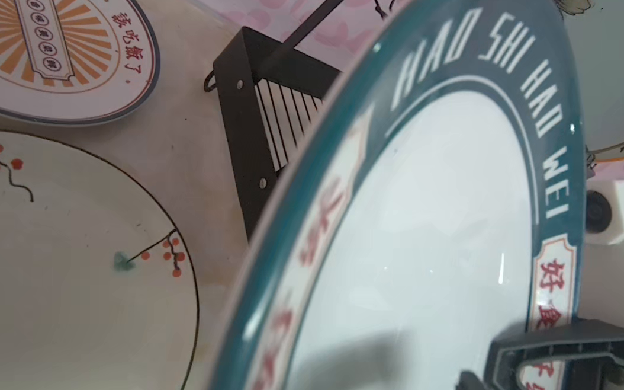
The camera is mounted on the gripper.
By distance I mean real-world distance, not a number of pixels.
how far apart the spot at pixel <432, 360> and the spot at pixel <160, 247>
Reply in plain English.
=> Best guess: 0.231 m.
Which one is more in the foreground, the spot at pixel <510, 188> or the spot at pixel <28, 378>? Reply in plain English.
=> The spot at pixel <510, 188> is the nearer one.
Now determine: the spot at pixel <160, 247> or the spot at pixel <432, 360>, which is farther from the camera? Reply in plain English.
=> I think the spot at pixel <160, 247>.
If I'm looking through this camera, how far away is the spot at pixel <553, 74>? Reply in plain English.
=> 0.133 m, roughly.
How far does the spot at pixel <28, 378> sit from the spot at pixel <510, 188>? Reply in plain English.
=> Estimated: 0.263 m.
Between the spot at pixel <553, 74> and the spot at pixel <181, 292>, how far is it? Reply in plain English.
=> I'd say 0.266 m.
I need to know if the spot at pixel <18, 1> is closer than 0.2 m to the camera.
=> Nope.
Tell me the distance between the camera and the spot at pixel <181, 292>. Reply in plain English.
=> Roughly 0.301 m.
